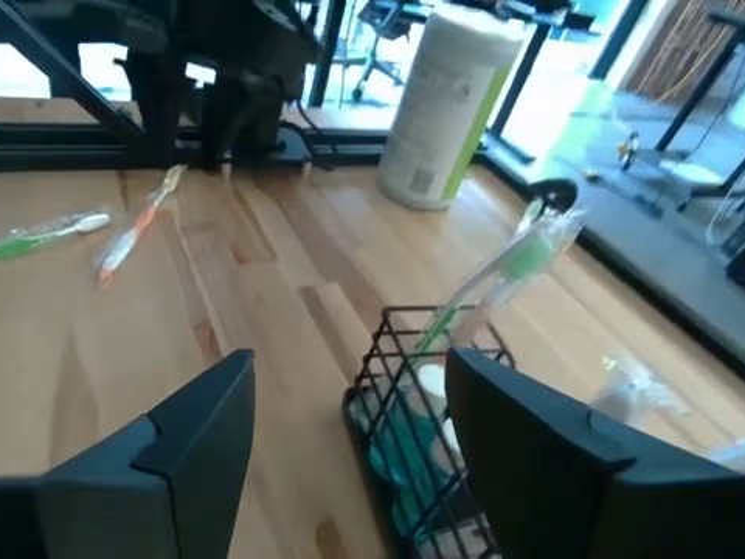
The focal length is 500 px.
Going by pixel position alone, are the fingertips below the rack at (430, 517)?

No

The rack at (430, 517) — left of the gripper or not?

No

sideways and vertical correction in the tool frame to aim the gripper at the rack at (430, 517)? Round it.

5 cm right / 15 cm down

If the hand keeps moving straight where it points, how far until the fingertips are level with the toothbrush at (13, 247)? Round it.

Approximately 31 cm

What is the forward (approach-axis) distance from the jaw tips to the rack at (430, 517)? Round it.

Approximately 11 cm

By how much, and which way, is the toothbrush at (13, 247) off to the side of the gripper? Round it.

26 cm left

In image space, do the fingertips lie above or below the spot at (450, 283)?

Below

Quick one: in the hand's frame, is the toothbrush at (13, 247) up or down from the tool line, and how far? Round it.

7 cm down

